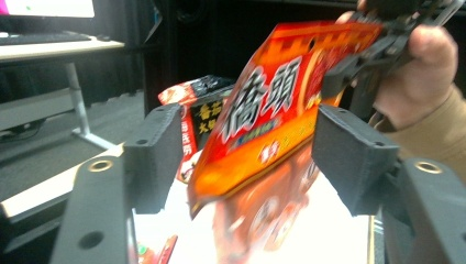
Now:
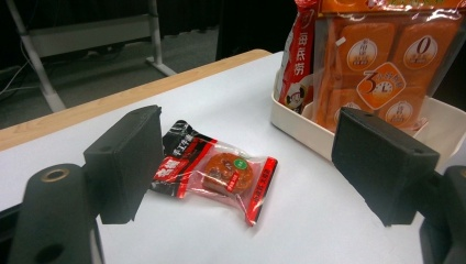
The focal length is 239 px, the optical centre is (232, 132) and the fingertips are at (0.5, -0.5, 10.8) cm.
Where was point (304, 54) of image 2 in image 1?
[189, 137]
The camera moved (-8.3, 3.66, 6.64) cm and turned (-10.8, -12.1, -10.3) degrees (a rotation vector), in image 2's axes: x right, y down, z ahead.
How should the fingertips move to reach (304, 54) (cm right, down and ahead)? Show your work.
Match in image 1: (189, 137)
Lens distortion: small
With the camera's turn undone = (189, 137) rotated by (10.8, 12.1, 10.3) degrees = (243, 89)
Parallax in x = 243 - 304 = -61 px
Pixels from centre = 243 - 232 = 11 px
Depth = (focal length · move right - pixels from centre · move ahead) / parallax = (239 · (-8.3) - 11 · 6.64) / (-61) = (-1983.7 - 73.04) / (-61) = -2056.74 / (-61) = 33.7 cm
Right of the camera = (x - centre x) · depth / focal length = (304 - 232) · 33.7 / 239 = 10.2 cm
Down from the camera = (y - centre y) · depth / focal length = (54 - 132) · 33.7 / 239 = -11.0 cm
Offset = (right, down, depth) - fingertips = (10.2, -11.0, 33.7) - (0.5, -0.5, 10.8) = (9.7, -10.5, 22.9) cm
Between the fingers? no
